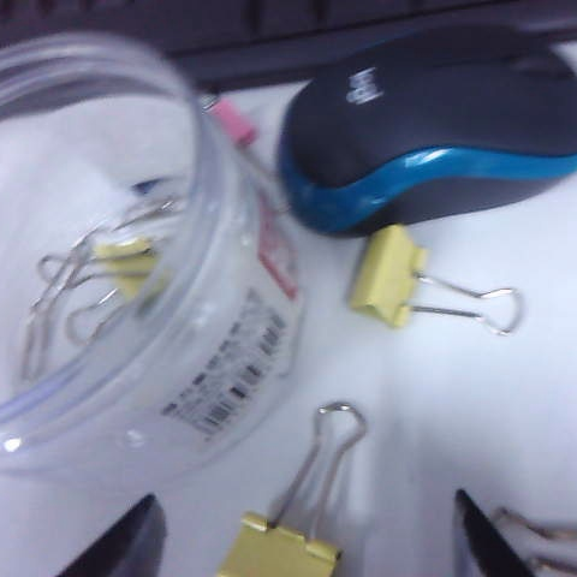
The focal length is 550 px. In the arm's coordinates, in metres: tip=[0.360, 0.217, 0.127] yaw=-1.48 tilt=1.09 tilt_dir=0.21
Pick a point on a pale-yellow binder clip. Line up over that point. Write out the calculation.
Pale-yellow binder clip: pixel (392, 271)
Spot straight below the gripper: (371, 533)
Error right in the picture ≈ 0.009 m
Error up in the picture ≈ 0.065 m
Picture right, in the arm's axes = (cos(yaw), sin(yaw)) = (cos(-1.48), sin(-1.48)) = (0.091, -0.996)
Picture up, in the arm's axes = (-sin(yaw), cos(yaw)) = (0.996, 0.091)
Move = error right × picture right + error up × picture up = 0.009 × (0.091, -0.996) + 0.065 × (0.996, 0.091) = (0.066, -0.003) m
New position = tip + move = (0.360, 0.217) + (0.066, -0.003) = (0.426, 0.214) m
Distance to move = √(0.066² + (-0.003)²) = 0.066 m
Lined up before moving (within 0.02 m)? 0.066 ≥ 0.02, so no
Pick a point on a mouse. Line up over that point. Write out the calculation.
Mouse: pixel (436, 123)
Spot straight below the gripper: (371, 533)
Error right in the picture ≈ 0.026 m
Error up in the picture ≈ 0.095 m
Picture right, in the arm's axes = (cos(yaw), sin(yaw)) = (cos(-1.48), sin(-1.48)) = (0.091, -0.996)
Picture up, in the arm's axes = (-sin(yaw), cos(yaw)) = (0.996, 0.091)
Move = error right × picture right + error up × picture up = 0.026 × (0.091, -0.996) + 0.095 × (0.996, 0.091) = (0.097, -0.017) m
New position = tip + move = (0.360, 0.217) + (0.097, -0.017) = (0.457, 0.200) m
Distance to move = √(0.097² + (-0.017)²) = 0.098 m
Lined up before moving (within 0.02 m)? 0.098 ≥ 0.02, so no
